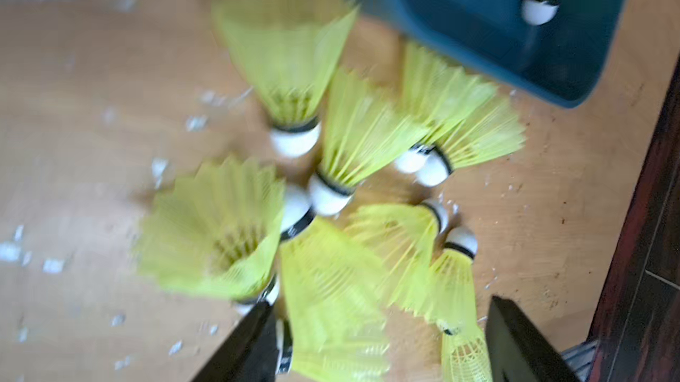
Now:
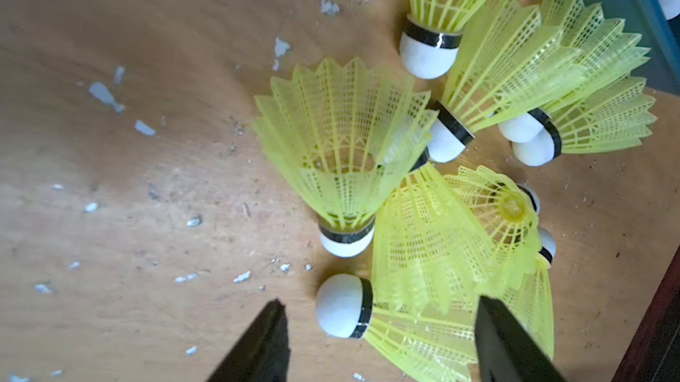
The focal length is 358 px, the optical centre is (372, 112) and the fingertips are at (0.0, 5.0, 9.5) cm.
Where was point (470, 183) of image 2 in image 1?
[371, 217]
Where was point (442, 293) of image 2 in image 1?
[353, 319]
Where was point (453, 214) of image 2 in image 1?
[350, 253]
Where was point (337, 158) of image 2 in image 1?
[236, 235]
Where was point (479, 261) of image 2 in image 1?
[383, 284]
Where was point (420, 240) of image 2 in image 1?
[327, 279]
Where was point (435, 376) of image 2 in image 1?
out of view
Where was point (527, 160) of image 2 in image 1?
[426, 182]
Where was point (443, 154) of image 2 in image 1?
[331, 208]
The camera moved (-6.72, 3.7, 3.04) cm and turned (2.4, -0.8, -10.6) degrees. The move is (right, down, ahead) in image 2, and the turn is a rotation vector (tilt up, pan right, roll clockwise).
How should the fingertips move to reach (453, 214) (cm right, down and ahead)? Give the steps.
Match in image 1: (350, 253)
Lens distortion: small
With the camera's turn undone = (350, 253) rotated by (-2.4, 0.8, 10.6) degrees = (327, 264)
Shift in x = 327 − 453 = -126 px
Pixels from centre = 327 − 372 = -45 px
Depth = (focal length × move right − pixels from centre × move ahead) / shift = (358 × (-6.72) − (-45) × 3.04) / (-126) = (-2405.76 − (-136.8)) / (-126) = -2268.96 / (-126) = 18.0 cm
Right of the camera ≈ 4.1 cm
Down from the camera ≈ 4.8 cm
Offset = (right, down, depth) − fingertips = (4.1, 4.8, 18.0) − (0.0, 5.0, 9.5) = (4.1, -0.2, 8.5) cm
Between the fingers? no
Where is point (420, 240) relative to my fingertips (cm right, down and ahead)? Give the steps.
Match in image 1: (327, 279)
Lens distortion: small
With the camera's turn undone = (327, 279) rotated by (-2.4, 0.8, 10.6) degrees = (299, 286)
Shift in x = 299 − 420 = -121 px
Pixels from centre = 299 − 372 = -73 px
Depth = (focal length × move right − pixels from centre × move ahead) / shift = (358 × (-6.72) − (-73) × 3.04) / (-121) = (-2405.76 − (-221.92)) / (-121) = -2183.84 / (-121) = 18.0 cm
Right of the camera ≈ 2.4 cm
Down from the camera ≈ 6.1 cm
Offset = (right, down, depth) − fingertips = (2.4, 6.1, 18.0) − (0.0, 5.0, 9.5) = (2.4, 1.1, 8.5) cm
Between the fingers? no
